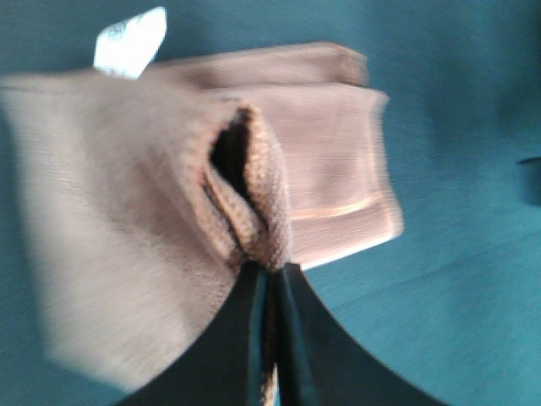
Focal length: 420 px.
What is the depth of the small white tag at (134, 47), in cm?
21.0
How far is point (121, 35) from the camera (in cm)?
21.0
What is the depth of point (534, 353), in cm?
34.6
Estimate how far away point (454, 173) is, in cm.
30.4
